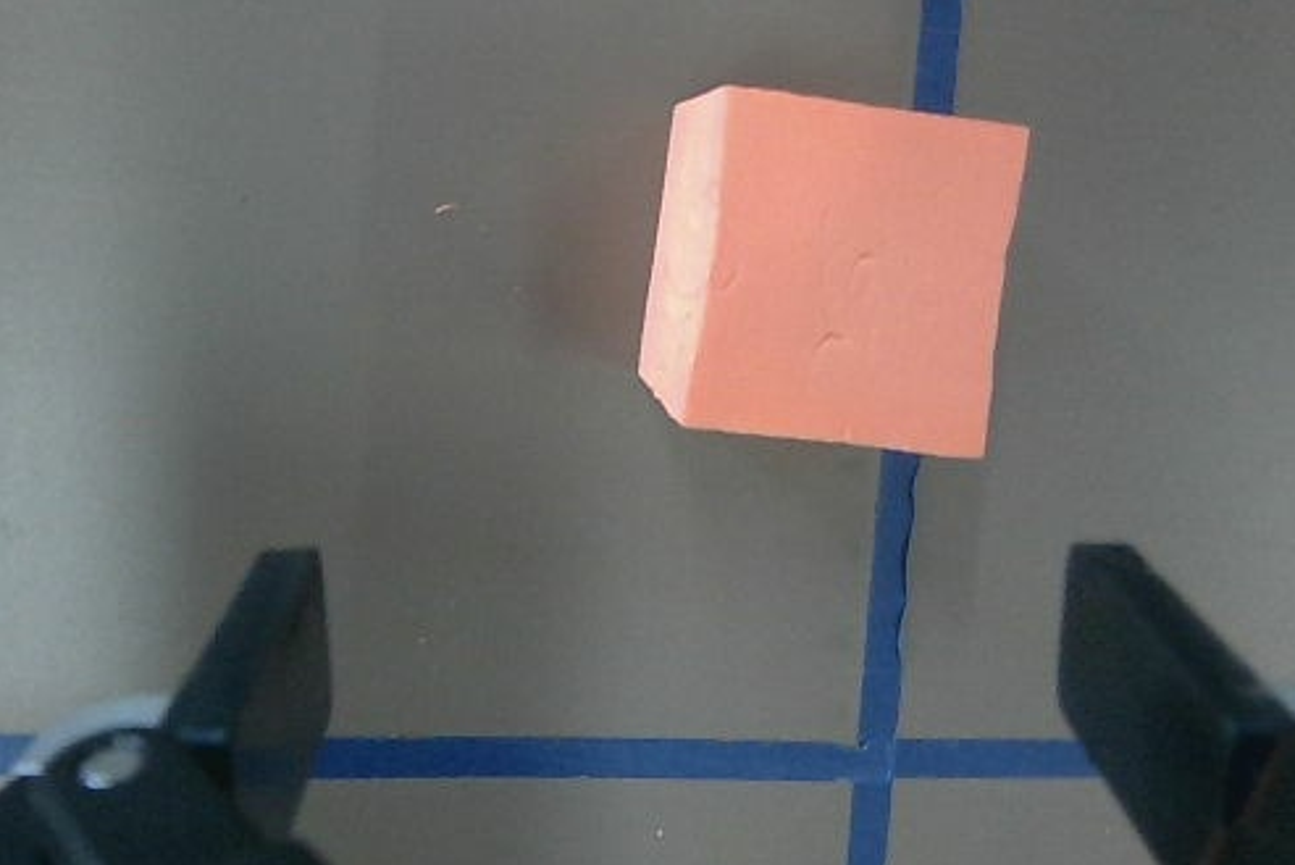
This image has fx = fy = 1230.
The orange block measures 3 inches across.
